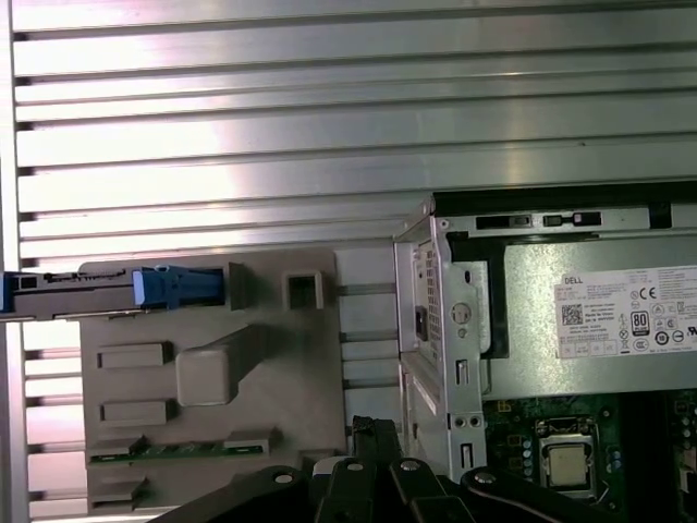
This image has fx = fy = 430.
the depth at the disk seen at (76, 288)? Give it in centimeters. Answer in JSON.

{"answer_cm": 21.4}

What's the depth to the point at (649, 35)? Give it in centimeters. Answer in JSON.

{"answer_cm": 38.0}

How far does the camera sit from the point at (359, 339)? Give it in centimeters. Answer in JSON.

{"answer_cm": 37.0}

I want to know how far the disk seen at (76, 288) is from the point at (359, 339). Give it in centimeters. Answer in JSON.

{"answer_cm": 22.0}

The point at (602, 57) or the point at (58, 284), which one's closer? Answer in JSON.

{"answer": "point at (58, 284)"}

